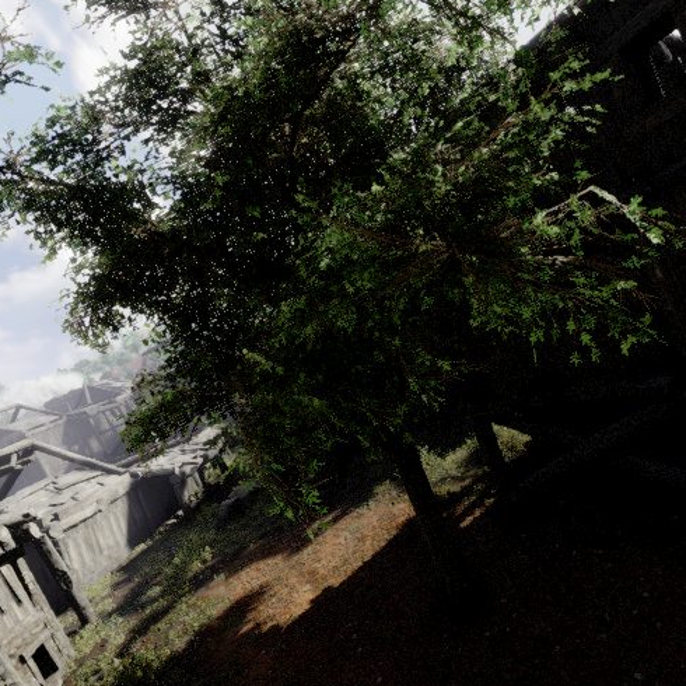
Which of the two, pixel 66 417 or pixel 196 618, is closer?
pixel 196 618

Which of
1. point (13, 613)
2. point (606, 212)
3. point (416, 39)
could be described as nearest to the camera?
point (606, 212)

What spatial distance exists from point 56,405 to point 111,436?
2784 cm

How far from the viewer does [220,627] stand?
11.6m

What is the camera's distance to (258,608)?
1171 cm

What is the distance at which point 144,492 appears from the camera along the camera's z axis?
22703 millimetres

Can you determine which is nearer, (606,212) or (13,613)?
(606,212)

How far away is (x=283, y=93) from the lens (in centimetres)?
418

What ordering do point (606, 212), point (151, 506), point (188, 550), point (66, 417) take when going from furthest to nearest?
point (66, 417) > point (151, 506) > point (188, 550) > point (606, 212)

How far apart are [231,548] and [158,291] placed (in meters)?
11.4

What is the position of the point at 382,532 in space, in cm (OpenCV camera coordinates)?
(115, 545, 1280)

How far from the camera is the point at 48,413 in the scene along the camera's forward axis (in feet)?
152

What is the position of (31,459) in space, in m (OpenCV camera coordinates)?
(-14.48, 5.46, 21.04)

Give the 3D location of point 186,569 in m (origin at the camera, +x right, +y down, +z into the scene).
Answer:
(-5.60, 8.13, 16.11)

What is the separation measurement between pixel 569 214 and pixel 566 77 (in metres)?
2.09

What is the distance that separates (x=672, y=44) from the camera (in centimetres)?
1000

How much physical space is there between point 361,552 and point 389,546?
2.99 feet

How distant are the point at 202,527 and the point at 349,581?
34.9 ft

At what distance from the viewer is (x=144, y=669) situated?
1116 centimetres

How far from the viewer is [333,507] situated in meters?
16.0

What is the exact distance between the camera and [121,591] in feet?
54.4

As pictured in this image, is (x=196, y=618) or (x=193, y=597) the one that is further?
(x=193, y=597)

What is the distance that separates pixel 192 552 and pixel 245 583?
3583mm
